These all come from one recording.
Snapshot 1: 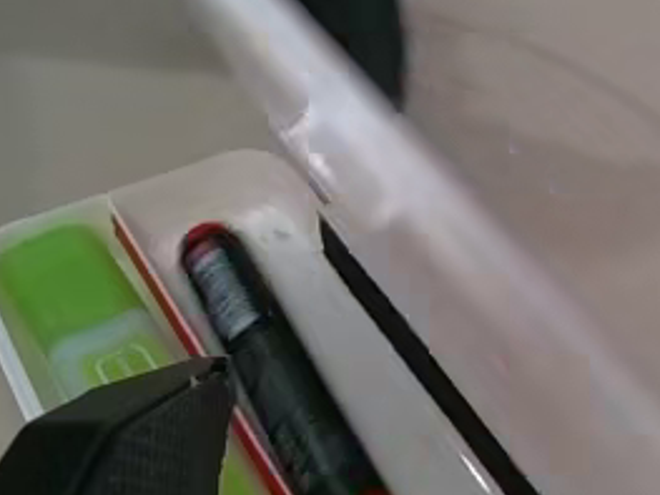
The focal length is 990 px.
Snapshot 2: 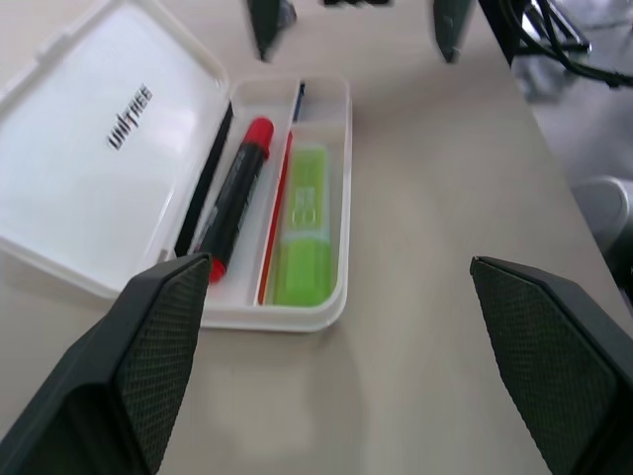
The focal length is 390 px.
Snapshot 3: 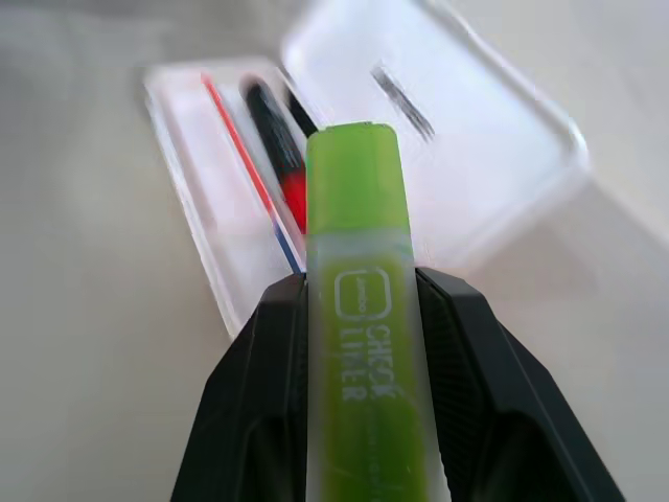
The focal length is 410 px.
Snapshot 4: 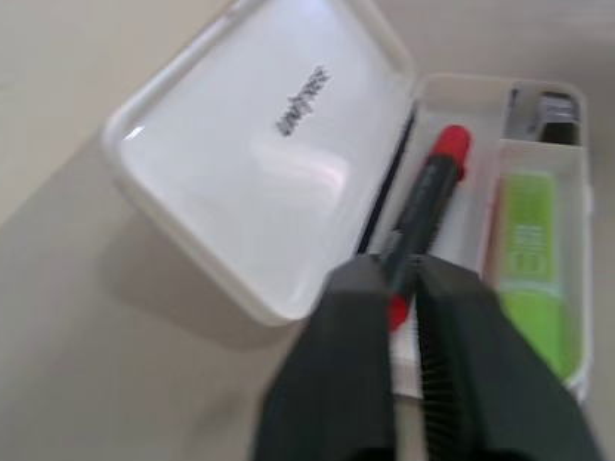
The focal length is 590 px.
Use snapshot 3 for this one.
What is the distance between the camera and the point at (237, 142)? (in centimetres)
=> 25.1
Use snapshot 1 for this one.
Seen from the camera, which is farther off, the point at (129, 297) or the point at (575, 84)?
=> point at (575, 84)
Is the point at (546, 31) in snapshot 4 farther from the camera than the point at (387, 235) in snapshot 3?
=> Yes
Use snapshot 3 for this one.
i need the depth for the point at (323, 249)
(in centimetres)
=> 9.2
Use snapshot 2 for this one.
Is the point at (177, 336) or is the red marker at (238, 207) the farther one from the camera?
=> red marker at (238, 207)
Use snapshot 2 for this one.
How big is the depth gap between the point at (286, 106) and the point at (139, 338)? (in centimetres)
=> 22.5
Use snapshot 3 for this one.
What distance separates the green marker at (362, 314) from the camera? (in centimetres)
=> 8.2
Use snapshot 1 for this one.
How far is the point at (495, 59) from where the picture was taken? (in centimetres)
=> 38.3
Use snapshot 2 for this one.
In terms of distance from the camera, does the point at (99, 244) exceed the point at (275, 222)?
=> No
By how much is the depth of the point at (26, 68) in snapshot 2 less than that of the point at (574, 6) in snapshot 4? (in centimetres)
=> 22.3
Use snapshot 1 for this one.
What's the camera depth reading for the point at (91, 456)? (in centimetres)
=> 7.5
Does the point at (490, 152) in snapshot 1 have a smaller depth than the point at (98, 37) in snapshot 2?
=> No
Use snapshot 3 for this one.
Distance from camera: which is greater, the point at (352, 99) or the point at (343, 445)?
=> point at (352, 99)
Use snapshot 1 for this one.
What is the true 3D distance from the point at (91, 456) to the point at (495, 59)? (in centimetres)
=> 33.0
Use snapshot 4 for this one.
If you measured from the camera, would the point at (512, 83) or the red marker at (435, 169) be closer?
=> red marker at (435, 169)
